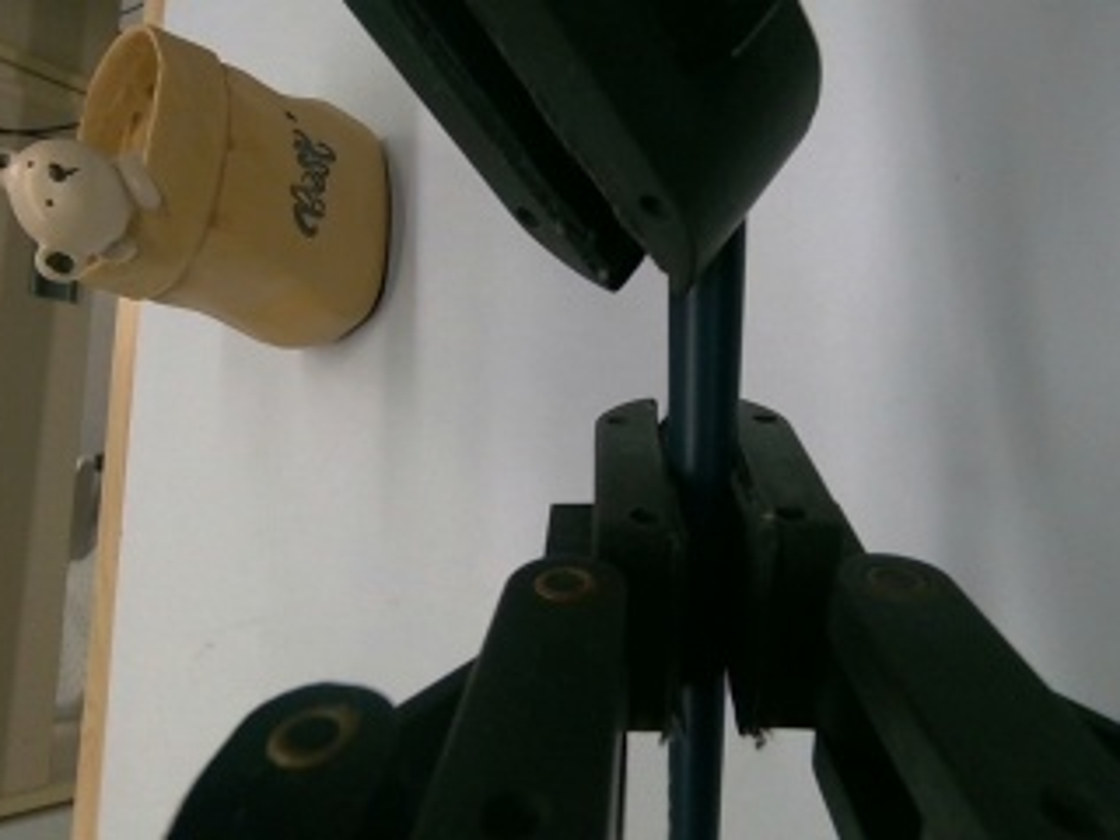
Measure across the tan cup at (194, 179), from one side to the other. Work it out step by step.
Actual span ≈ 7.4 cm
Edge pixels: (160, 302), (228, 63)
Apparent span = √((228 - 160)² + (302 - 63)²) = 248 px
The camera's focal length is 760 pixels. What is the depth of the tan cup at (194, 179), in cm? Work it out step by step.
Depth = focal length · actual span / apparent span = 760 · 7.4 / 248 = 22.7 cm
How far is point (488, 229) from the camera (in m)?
0.227
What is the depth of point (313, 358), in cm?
28.1
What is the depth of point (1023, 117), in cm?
13.8
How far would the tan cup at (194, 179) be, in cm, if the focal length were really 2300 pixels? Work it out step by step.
Depth = focal length · actual span / apparent span = 2300 · 7.4 / 248 = 68.6 cm
